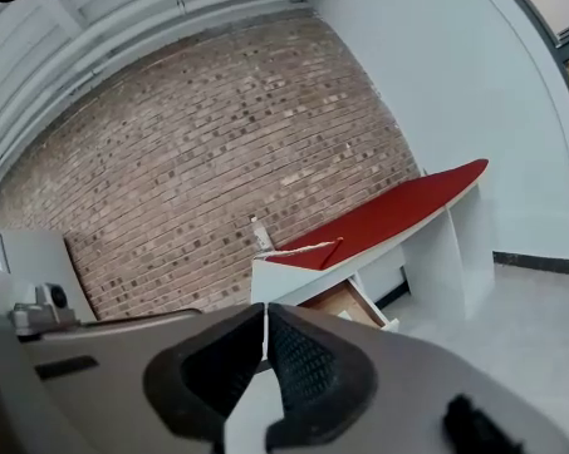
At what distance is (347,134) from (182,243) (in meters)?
1.31

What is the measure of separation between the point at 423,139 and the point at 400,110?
282mm

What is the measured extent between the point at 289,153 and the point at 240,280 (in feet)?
2.81

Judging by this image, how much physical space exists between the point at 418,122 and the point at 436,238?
861 mm

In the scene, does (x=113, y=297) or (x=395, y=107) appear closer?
(x=113, y=297)

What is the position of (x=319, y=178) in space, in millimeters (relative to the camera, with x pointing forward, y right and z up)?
(1189, 229, 308)

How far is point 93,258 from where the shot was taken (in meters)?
0.97

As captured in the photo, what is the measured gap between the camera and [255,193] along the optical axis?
3.706 ft

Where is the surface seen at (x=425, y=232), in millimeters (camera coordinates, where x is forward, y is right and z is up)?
(871, 723, -39)

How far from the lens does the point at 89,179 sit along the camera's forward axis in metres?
0.93

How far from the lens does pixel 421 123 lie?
3.532 ft

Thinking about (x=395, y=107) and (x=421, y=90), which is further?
(x=395, y=107)

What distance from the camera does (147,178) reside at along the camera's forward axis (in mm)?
1012

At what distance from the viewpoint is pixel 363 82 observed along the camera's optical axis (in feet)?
4.00

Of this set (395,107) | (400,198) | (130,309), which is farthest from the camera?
(395,107)

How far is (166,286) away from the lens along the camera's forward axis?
106.7cm

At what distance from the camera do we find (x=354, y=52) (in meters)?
1.17

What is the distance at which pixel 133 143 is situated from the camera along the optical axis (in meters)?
0.98

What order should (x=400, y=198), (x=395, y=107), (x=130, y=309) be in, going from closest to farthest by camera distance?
(x=400, y=198), (x=130, y=309), (x=395, y=107)

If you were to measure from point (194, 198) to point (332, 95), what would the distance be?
3.951 ft

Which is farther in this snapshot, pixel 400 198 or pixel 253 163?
pixel 253 163

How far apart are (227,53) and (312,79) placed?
2.205ft

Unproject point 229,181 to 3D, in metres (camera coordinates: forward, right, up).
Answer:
(1.100, -0.336, 0.279)
